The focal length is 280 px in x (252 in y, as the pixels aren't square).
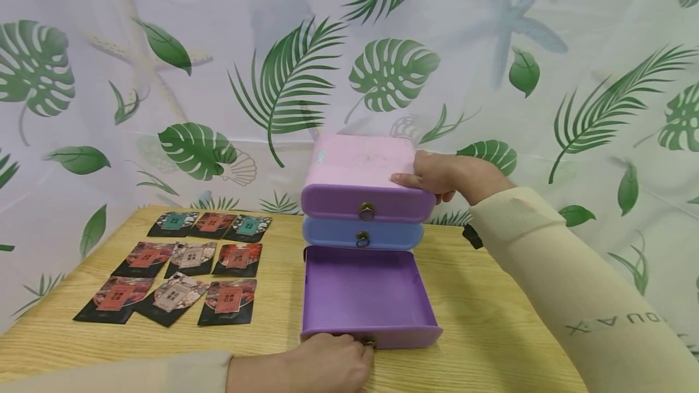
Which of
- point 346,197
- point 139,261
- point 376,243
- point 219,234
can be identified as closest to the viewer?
point 346,197

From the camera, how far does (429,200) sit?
41.5 centimetres

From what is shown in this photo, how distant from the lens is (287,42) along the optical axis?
447 millimetres

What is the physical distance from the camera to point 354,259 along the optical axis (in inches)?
21.29

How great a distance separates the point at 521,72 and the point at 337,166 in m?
0.355

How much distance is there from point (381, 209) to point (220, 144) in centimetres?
35.6

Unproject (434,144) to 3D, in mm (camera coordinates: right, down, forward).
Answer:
(188, -113, 561)

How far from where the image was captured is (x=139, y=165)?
60.0 centimetres

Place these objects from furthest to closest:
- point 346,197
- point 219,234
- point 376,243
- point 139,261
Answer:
point 219,234 → point 139,261 → point 376,243 → point 346,197

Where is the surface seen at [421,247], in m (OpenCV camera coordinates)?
(0.179, 0.127, 0.619)

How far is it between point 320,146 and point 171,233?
381 mm

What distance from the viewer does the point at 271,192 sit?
646 millimetres

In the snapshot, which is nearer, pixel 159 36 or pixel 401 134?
pixel 159 36

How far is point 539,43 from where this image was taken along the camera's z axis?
1.468 feet

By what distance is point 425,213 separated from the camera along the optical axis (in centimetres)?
43.3

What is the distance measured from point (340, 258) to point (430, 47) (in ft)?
1.414

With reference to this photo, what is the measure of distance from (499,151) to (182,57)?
60.9 centimetres

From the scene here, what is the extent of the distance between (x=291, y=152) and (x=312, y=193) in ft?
0.640

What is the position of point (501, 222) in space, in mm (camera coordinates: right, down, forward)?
(160, 30, 280)

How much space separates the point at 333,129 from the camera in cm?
55.5

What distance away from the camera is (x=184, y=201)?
2.177 feet

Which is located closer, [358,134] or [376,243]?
[376,243]

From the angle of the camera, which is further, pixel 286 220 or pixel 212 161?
pixel 286 220
